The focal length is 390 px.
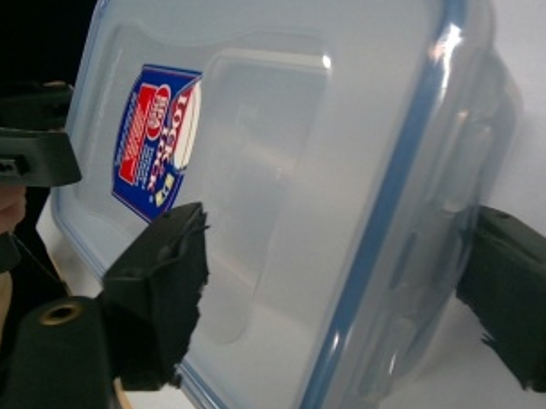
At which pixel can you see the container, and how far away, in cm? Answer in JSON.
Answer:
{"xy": [295, 155], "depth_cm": 19.3}

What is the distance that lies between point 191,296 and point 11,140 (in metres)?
0.139

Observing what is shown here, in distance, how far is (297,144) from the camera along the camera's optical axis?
193mm

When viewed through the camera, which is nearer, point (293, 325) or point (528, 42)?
point (528, 42)

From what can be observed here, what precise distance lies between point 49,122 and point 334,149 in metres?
0.186

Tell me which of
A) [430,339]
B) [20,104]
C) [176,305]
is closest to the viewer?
[176,305]

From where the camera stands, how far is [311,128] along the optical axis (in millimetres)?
189

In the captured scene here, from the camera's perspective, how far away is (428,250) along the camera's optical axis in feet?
0.313

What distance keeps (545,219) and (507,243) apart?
50 mm

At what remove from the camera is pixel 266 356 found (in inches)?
7.09

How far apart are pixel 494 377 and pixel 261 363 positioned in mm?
100

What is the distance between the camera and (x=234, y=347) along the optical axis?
194 millimetres

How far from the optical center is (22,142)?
176mm

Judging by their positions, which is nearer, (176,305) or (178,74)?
(176,305)

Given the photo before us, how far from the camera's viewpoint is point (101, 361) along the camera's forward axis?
0.059 meters

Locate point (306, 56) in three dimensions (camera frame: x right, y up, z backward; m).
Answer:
(0.017, 0.075, -0.198)

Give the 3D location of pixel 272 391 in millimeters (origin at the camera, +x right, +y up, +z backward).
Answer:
(0, -84, -174)

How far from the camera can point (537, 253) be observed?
0.241ft
